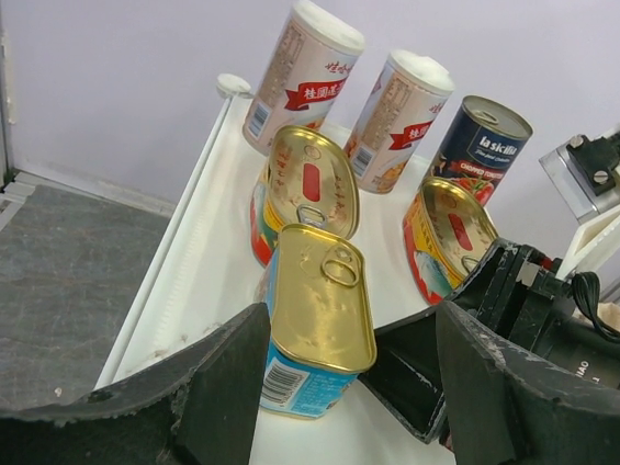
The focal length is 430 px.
Say the depth of the dark can. (Unit: inches)
15 inches

Say the depth of the tin at (450, 231). (Unit: inches)
14 inches

The dark can width in inches?
3 inches

So how long's the dark can in inches?
4 inches

